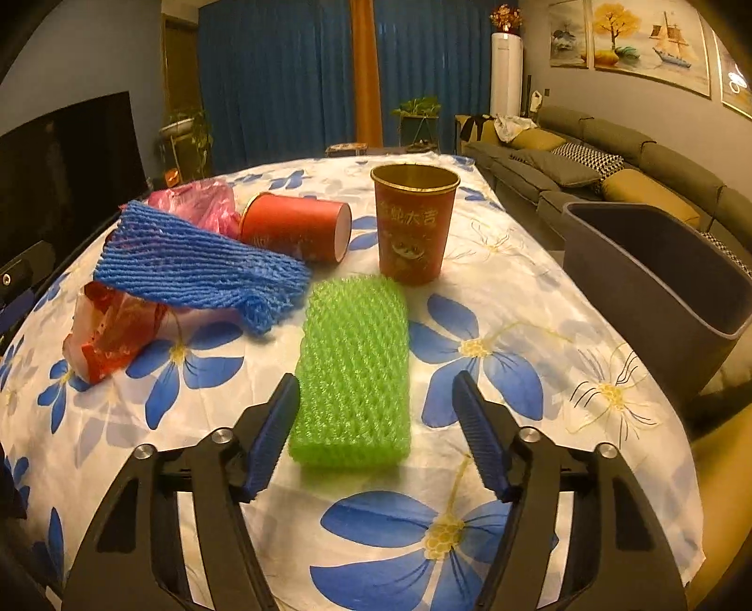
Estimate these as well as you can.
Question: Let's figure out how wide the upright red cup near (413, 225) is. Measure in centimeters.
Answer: Approximately 5.1 centimeters.

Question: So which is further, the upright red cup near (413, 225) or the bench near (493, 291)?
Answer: The bench, it's more distant.

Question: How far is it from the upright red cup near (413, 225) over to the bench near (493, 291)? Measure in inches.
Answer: Approximately 3.3 inches.

